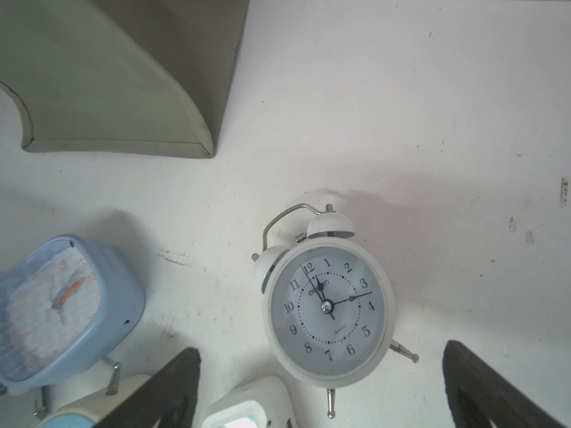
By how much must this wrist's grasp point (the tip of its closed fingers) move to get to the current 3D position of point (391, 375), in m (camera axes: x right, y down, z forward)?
(0.070, 0.055, 0.071)

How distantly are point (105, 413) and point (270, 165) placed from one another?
0.666 ft

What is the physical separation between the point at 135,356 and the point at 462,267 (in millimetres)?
275

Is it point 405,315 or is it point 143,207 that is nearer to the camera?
point 405,315

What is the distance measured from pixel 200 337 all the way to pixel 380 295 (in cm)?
15.4

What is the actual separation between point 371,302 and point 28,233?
1.170 ft

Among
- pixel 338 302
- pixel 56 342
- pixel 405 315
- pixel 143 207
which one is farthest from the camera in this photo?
pixel 143 207

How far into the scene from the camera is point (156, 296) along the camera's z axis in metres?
0.22

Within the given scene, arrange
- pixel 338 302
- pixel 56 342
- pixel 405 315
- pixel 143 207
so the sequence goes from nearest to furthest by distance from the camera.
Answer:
pixel 338 302, pixel 405 315, pixel 56 342, pixel 143 207

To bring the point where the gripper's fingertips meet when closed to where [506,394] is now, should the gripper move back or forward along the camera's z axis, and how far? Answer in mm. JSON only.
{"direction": "back", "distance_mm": 39}

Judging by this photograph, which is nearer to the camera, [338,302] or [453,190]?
[338,302]

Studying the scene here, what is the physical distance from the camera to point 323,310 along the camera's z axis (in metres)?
0.13

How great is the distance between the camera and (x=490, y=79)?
212 millimetres

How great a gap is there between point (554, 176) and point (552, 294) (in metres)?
0.09

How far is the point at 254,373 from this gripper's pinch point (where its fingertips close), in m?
0.12

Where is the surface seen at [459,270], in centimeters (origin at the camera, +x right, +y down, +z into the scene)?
(13.2, 4.0, 17.5)

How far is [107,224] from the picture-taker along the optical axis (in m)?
0.25

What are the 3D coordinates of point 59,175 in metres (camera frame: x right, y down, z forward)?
(-0.257, -0.040, 0.287)

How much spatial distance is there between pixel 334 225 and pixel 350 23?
23.1cm

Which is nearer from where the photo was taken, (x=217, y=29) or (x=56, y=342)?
(x=56, y=342)

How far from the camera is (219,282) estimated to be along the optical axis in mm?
211

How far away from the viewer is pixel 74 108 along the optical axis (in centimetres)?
25.2

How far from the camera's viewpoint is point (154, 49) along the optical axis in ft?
0.58

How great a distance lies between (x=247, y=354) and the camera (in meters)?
0.19

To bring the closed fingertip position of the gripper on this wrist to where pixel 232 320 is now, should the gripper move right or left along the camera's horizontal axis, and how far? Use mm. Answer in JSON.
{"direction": "left", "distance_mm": 49}

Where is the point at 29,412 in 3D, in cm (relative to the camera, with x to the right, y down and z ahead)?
(-21.6, 15.6, 21.1)

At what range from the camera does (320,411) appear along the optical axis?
16.8 centimetres
